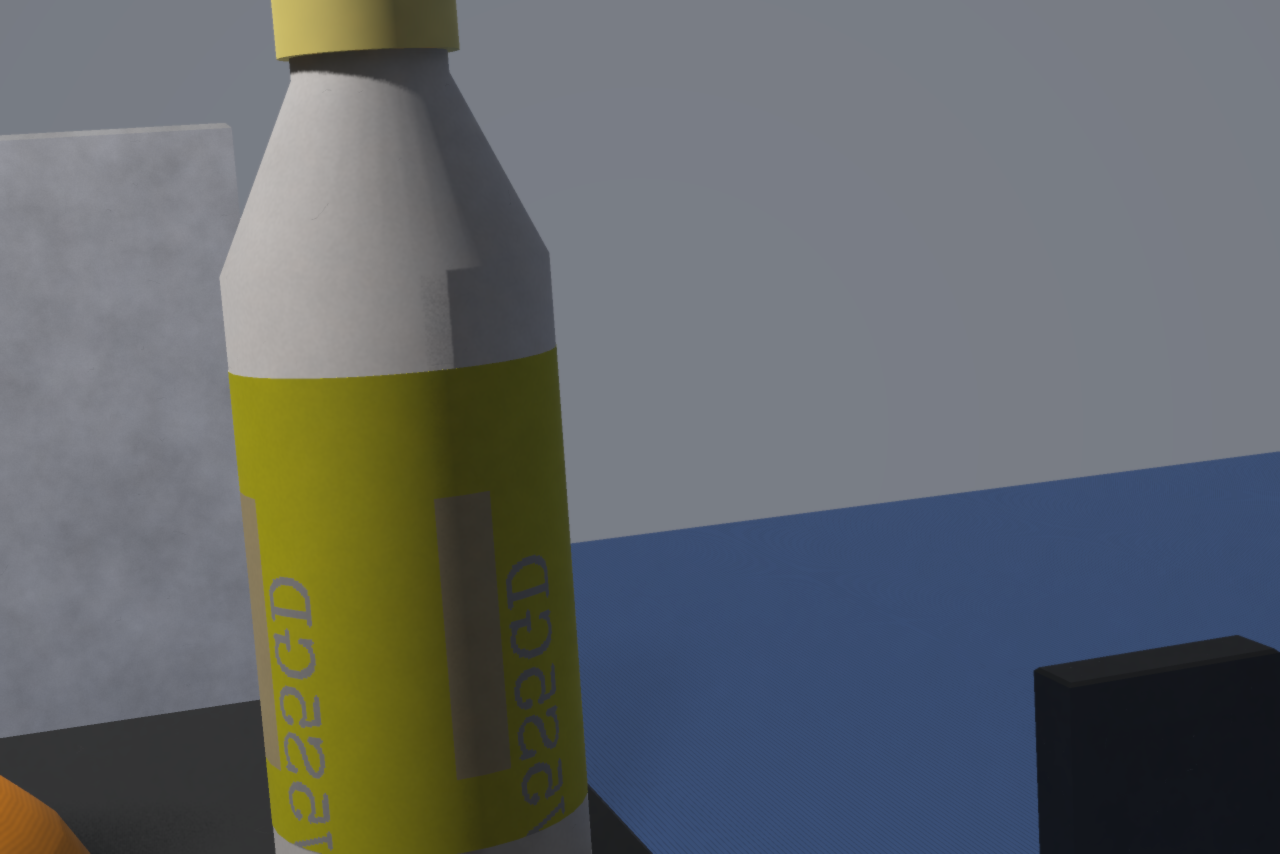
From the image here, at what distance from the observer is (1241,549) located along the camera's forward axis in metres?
4.37

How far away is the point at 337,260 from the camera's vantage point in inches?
11.10

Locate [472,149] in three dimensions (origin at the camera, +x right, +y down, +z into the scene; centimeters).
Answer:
(-2.7, -4.5, 29.6)

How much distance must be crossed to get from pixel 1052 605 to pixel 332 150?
382.4 centimetres

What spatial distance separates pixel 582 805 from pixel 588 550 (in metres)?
4.51

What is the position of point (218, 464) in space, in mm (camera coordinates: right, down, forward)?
(-320, 28, 1394)

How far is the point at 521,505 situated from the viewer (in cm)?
29.6

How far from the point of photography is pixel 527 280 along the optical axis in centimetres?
29.6

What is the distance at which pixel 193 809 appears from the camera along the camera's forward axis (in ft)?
1.21

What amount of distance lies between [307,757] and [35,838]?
0.10 metres

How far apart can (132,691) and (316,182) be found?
118.2 cm

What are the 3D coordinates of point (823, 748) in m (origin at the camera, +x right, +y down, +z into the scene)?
(0.313, 0.549, 3.135)

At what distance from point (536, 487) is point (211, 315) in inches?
44.34

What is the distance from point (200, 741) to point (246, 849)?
73mm

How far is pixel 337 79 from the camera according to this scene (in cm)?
29.1

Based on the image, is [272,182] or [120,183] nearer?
[272,182]

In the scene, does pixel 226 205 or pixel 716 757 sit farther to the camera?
pixel 716 757

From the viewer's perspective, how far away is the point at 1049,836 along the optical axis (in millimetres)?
1893

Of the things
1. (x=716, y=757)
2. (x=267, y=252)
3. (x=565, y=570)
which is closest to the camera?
(x=267, y=252)

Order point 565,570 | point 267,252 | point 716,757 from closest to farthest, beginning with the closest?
point 267,252 → point 565,570 → point 716,757

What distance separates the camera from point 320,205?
0.28 metres

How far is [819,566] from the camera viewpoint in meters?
4.47
